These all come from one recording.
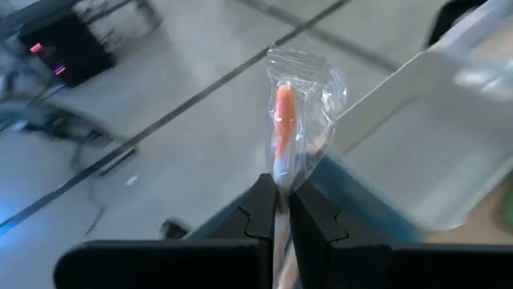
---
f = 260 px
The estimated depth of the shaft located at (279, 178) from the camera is 101mm.
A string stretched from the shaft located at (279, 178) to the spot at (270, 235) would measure 41mm.
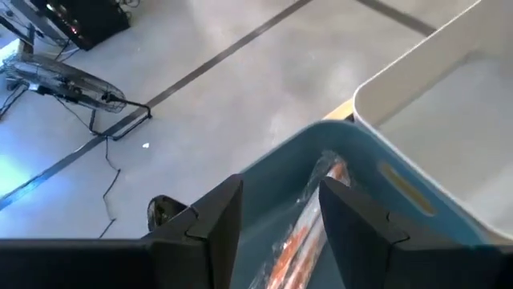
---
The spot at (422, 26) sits 1429mm from the camera.
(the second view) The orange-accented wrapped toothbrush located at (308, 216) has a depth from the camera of 206mm.
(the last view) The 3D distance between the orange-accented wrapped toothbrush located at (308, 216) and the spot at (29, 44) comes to 3095mm.
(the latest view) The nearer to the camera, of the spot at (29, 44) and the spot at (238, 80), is the spot at (238, 80).
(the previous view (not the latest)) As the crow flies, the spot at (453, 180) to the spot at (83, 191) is 1792mm.
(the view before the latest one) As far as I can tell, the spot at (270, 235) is 61mm from the camera.
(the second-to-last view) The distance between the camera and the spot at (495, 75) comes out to 273mm.
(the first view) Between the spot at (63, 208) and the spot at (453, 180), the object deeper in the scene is the spot at (63, 208).
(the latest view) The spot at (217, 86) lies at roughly 1597mm from the camera.
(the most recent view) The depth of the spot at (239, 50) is 1716mm.
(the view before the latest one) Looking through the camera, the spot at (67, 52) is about 2079mm away.
